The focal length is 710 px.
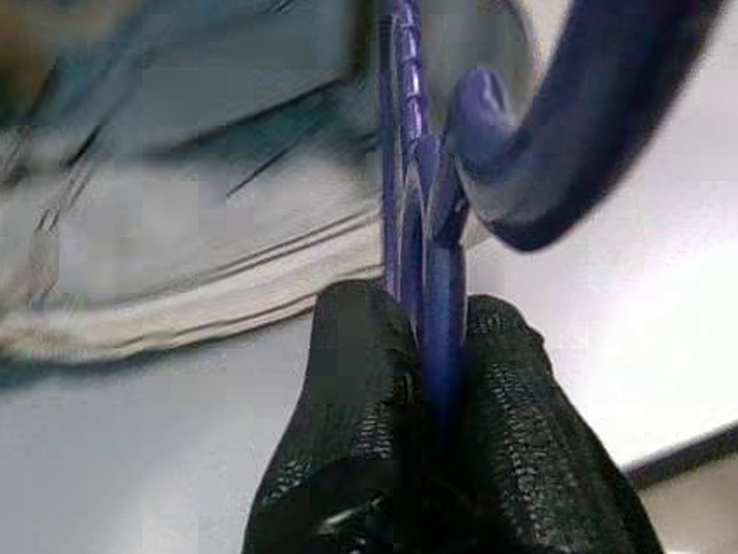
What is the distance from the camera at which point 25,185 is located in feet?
0.946

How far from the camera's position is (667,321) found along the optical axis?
0.690 ft

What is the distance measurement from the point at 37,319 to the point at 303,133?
0.119 metres

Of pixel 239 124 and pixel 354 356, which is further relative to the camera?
pixel 239 124

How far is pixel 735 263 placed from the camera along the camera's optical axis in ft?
0.728

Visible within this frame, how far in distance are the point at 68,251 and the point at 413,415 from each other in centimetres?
22.7

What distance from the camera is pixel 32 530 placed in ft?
0.645

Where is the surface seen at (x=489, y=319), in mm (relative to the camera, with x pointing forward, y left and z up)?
(79, -13, -5)

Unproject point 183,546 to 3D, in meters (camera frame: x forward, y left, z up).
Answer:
(0.184, 0.049, -0.070)

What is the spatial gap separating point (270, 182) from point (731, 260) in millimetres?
161

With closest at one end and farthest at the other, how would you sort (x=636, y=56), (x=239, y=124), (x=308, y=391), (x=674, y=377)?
(x=636, y=56) < (x=308, y=391) < (x=674, y=377) < (x=239, y=124)

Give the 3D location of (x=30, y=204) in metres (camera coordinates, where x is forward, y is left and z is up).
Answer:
(0.281, 0.137, 0.029)

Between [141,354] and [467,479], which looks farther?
[141,354]

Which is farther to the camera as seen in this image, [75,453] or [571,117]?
[75,453]

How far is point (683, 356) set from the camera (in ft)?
0.657

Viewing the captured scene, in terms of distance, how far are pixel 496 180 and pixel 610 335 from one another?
0.164 meters

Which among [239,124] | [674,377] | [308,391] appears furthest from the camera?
[239,124]

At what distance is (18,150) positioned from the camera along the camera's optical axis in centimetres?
29.6

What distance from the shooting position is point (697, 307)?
0.696 ft

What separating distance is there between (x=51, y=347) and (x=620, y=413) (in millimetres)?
179

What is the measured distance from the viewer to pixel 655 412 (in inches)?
7.45

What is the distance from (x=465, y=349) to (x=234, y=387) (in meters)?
0.153

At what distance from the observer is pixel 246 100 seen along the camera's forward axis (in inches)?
11.12
